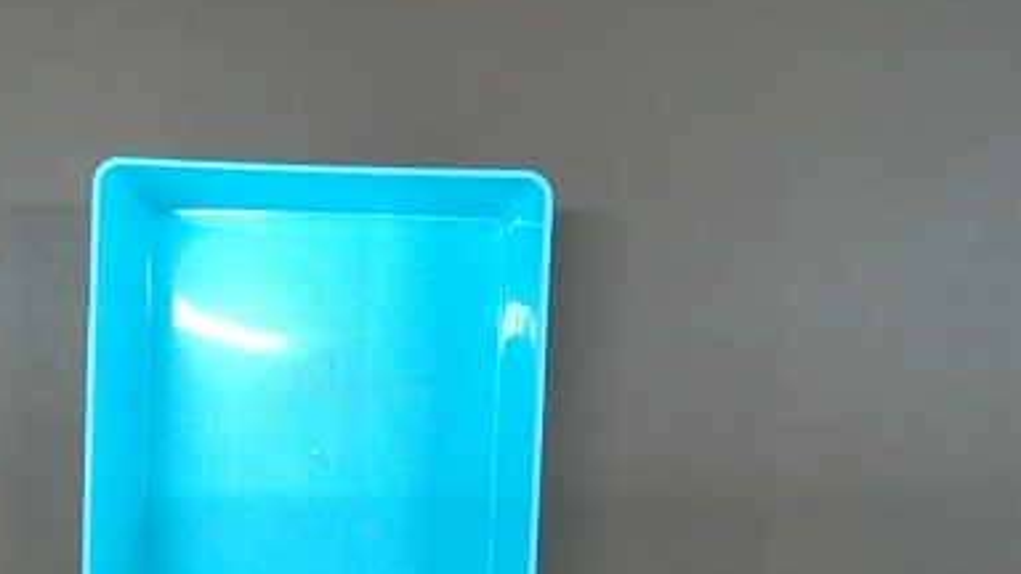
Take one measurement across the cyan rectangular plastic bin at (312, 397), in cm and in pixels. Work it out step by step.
Actual size: about 24.6 cm
Edge pixels: (87, 457), (539, 472)
Size in the image = sqrt((539 - 87)^2 + (472 - 457)^2) = 452 px
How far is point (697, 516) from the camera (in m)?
0.648
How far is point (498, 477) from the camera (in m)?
0.644
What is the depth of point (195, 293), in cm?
64.2
